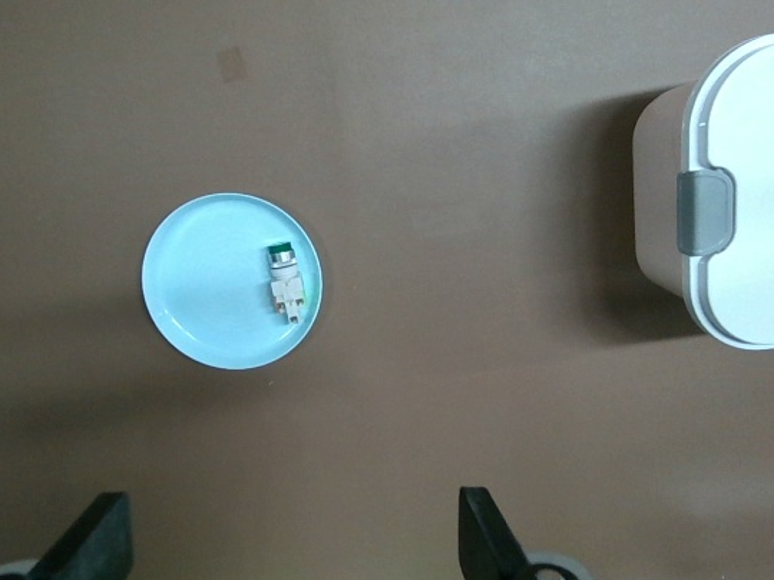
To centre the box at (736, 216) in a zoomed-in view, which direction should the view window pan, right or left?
Right.
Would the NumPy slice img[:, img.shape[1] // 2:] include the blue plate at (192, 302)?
No.
